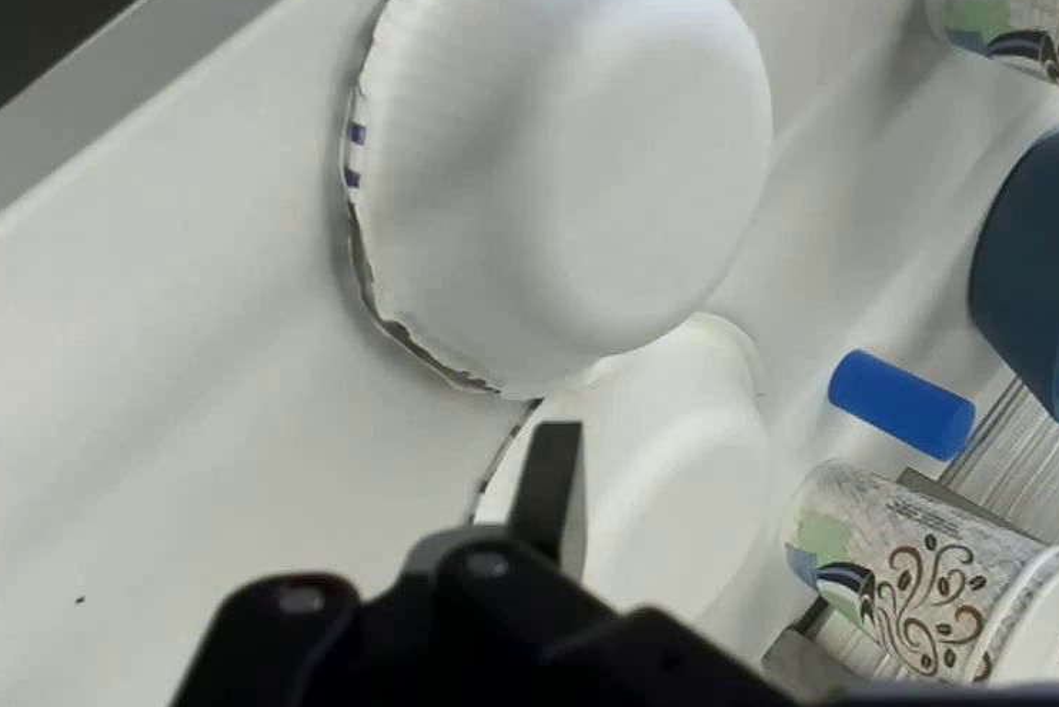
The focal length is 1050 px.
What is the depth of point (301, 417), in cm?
27.7
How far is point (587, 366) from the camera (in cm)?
31.6
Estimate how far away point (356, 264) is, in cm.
26.8
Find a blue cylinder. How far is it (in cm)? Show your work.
Position in the image: (899, 403)
Opposite edges: (834, 373), (968, 437)
Size in pixels = √((968 − 834)² + (437 − 373)²) = 148 px
True size ≈ 6.7 cm
Depth = focal length × true size ÷ size in pixels = 1050 × 6.7 ÷ 148 = 47.5 cm
